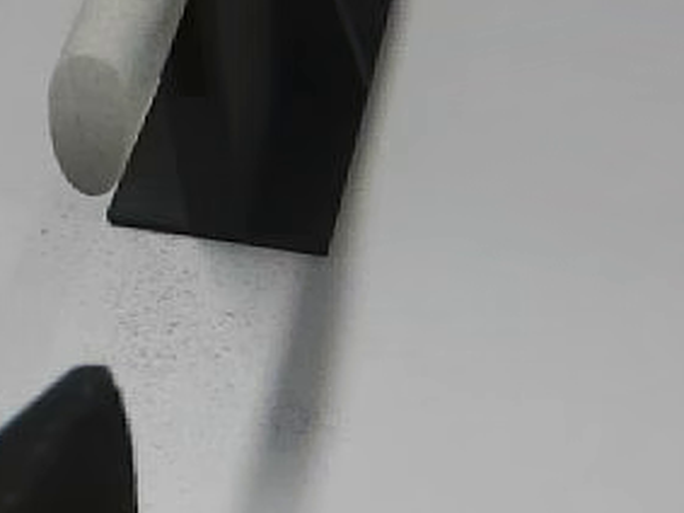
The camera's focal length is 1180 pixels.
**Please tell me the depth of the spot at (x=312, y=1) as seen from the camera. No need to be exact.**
Close to 42cm.

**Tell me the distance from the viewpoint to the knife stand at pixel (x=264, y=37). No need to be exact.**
Depth: 39cm.

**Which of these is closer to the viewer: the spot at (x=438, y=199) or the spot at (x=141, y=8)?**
The spot at (x=141, y=8) is in front.

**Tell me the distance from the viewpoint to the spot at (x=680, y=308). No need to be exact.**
40cm, roughly.

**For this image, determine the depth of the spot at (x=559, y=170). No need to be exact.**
Approximately 43cm.

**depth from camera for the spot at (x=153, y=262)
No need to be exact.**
41cm or so.

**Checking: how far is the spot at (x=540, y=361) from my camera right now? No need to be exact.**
39cm from the camera.

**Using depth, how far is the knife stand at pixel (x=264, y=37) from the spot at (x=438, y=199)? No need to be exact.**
Close to 9cm.

